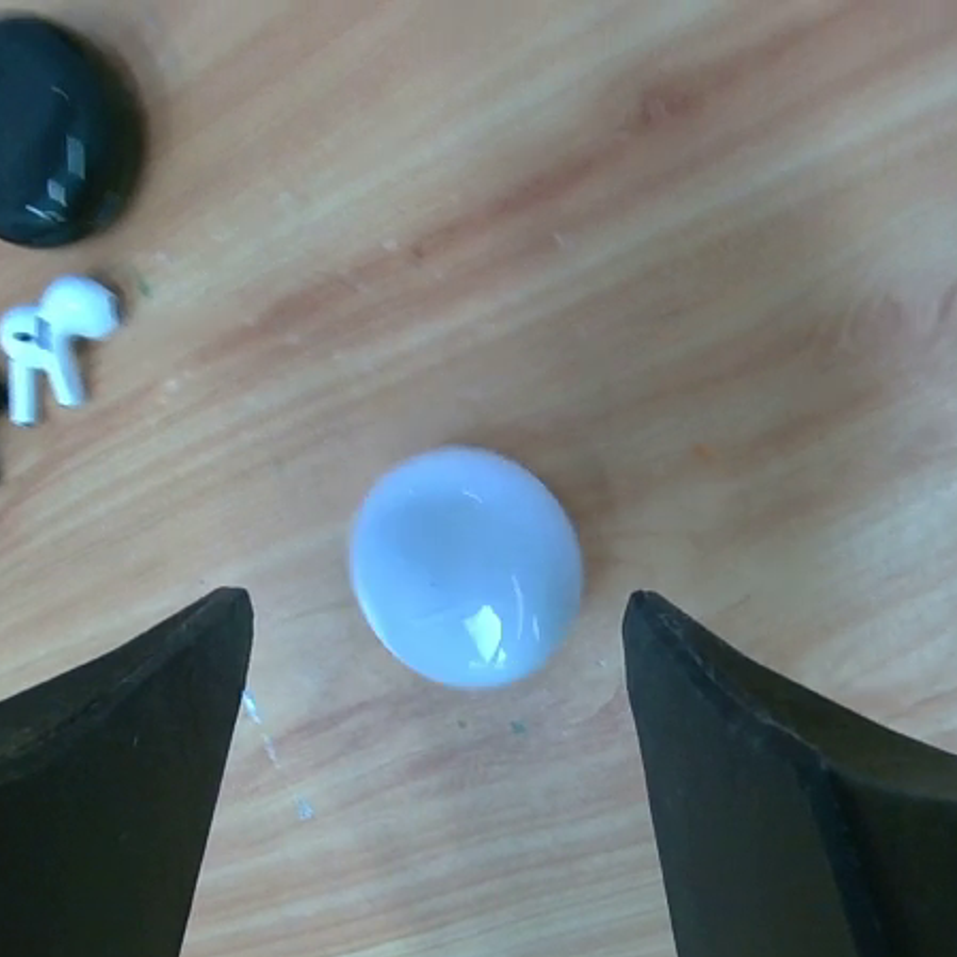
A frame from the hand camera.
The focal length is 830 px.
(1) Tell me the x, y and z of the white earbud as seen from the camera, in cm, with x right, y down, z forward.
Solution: (-9.2, -4.6, 19.2)
